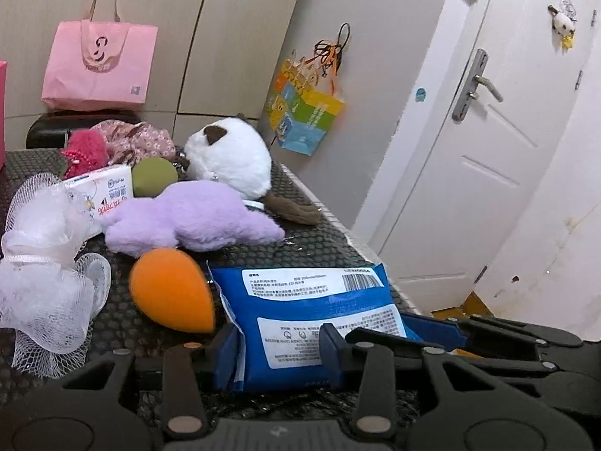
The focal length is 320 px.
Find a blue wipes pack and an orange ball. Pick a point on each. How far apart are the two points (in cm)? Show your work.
Blue wipes pack: at (278, 308), depth ≈ 16.9 cm
Orange ball: at (168, 286), depth ≈ 15.6 cm
Gap across the image ≈ 5.7 cm
Depth gap = 16.9 - 15.6 = 1.3 cm
Total distance = √(gap across the image² + depth gap²) = √(5.7² + 1.3²) = 5.8 cm
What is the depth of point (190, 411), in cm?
6.4
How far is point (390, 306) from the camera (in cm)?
19.0
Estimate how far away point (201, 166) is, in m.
0.268
